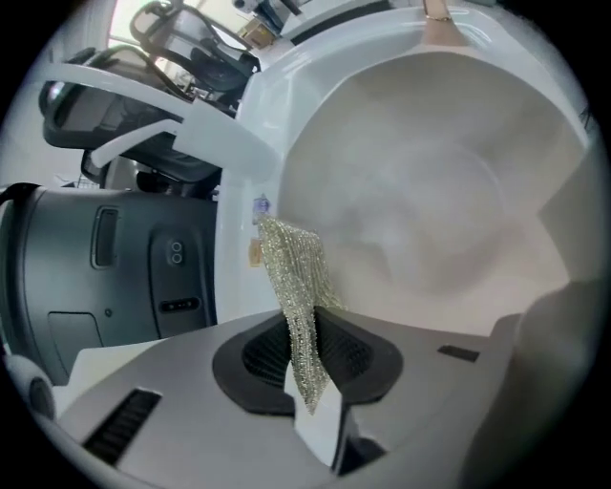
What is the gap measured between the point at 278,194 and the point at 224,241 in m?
0.11

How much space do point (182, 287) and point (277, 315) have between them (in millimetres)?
298

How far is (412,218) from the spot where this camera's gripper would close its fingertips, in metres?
0.13

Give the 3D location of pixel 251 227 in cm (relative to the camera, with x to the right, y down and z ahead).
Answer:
(-7.0, -1.7, 18.7)

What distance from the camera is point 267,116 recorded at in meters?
0.18

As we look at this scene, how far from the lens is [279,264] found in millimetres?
92

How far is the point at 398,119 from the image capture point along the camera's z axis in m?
0.13

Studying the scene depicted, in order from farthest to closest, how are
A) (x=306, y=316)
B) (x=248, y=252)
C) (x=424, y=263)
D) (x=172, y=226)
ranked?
(x=172, y=226) > (x=248, y=252) > (x=424, y=263) > (x=306, y=316)

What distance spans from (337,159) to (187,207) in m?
0.38

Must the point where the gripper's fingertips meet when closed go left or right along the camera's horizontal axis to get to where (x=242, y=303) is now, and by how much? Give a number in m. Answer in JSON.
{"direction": "left", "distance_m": 0.095}

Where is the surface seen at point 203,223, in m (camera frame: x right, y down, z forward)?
(-0.259, -0.046, 0.330)

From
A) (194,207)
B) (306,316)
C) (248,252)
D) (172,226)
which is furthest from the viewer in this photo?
(194,207)

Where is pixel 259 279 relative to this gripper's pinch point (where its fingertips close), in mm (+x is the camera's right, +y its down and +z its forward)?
(-65, -3, 68)

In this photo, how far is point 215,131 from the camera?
109mm

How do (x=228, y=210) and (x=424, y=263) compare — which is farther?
(x=228, y=210)

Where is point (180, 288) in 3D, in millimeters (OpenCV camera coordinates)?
(-265, 105, 247)

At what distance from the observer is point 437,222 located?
0.12 m

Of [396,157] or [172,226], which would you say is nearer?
[396,157]

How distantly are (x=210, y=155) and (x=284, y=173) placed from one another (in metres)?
0.08

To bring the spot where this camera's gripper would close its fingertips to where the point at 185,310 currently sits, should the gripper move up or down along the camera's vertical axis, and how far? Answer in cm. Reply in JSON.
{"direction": "down", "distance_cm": 10.0}

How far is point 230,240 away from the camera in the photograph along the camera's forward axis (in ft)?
0.64

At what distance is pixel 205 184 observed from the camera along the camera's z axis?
1.474 ft

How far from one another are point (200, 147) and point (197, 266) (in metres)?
0.28

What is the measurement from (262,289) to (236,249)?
2.69 inches

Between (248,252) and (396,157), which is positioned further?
(248,252)

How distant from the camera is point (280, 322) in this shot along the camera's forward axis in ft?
0.27

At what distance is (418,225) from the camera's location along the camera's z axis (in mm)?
121
